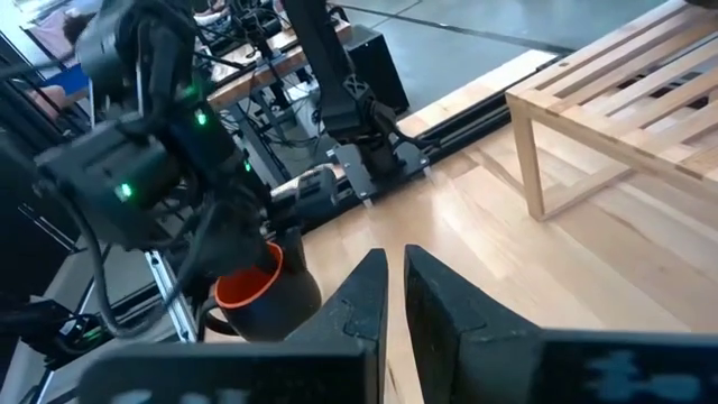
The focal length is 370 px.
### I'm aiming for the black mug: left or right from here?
left

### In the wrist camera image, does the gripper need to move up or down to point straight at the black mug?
down

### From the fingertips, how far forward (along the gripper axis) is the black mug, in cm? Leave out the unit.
21.7

